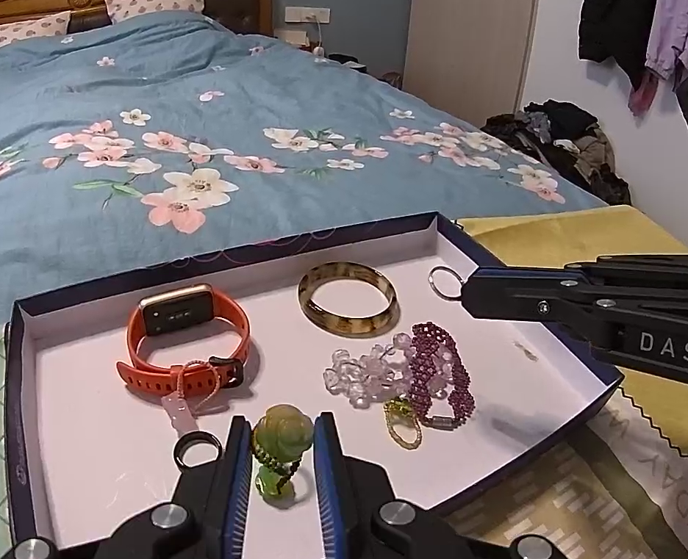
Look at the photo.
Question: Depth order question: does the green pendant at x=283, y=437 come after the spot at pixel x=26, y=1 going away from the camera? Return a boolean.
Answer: False

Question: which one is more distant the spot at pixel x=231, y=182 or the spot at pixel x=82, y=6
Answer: The more distant is the spot at pixel x=82, y=6.

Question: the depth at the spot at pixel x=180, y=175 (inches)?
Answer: Maybe 21.6 inches.

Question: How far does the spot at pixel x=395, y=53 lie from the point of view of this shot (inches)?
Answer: The spot at pixel x=395, y=53 sits about 98.5 inches away.

